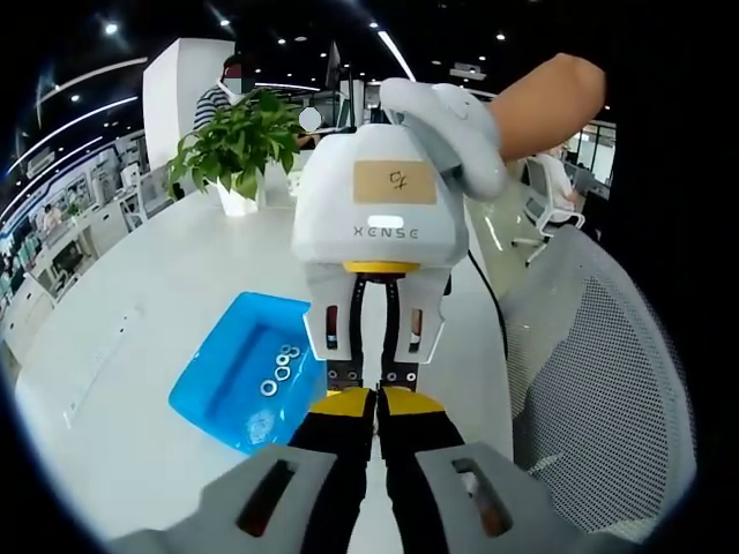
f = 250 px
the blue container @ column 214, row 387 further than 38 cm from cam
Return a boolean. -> False
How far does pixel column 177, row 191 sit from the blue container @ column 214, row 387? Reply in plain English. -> The Euclidean distance from the blue container @ column 214, row 387 to pixel column 177, row 191 measures 266.0 cm.
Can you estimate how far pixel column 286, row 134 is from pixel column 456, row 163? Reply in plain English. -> The distance of pixel column 456, row 163 from pixel column 286, row 134 is about 54.9 cm.
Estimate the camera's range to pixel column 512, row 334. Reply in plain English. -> Measured from the camera, pixel column 512, row 334 is 29.5 cm away.
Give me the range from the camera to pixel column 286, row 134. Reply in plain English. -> The distance between the camera and pixel column 286, row 134 comes out to 47.4 cm.
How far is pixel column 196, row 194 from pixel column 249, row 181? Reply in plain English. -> The distance of pixel column 196, row 194 from pixel column 249, row 181 is about 64.8 cm.
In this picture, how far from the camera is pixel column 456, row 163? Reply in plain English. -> Pixel column 456, row 163 appears at a camera distance of 7.3 cm.
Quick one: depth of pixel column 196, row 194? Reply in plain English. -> Pixel column 196, row 194 appears at a camera distance of 84.6 cm.
